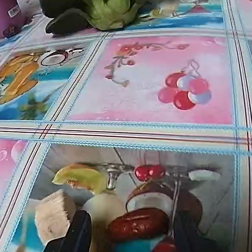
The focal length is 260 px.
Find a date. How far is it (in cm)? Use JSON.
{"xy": [138, 224], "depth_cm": 12.5}
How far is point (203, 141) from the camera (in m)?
0.159
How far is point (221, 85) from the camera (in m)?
0.189
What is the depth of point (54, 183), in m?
0.160
